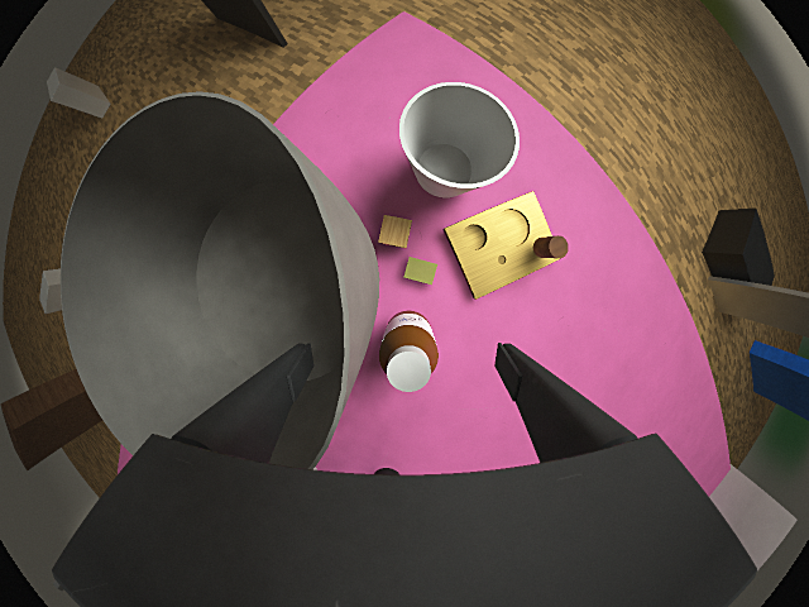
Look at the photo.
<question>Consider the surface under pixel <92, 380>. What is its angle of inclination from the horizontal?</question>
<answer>~90 degrees</answer>
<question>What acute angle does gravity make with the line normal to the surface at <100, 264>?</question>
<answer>~90 degrees</answer>
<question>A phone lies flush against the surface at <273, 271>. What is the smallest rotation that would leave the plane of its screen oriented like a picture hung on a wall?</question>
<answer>~90 degrees</answer>
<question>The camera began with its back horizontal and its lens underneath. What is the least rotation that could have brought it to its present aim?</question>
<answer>~9 degrees</answer>
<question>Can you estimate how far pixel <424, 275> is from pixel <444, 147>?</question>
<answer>~0.131 m</answer>
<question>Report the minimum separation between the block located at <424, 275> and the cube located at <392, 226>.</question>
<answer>~0.008 m</answer>
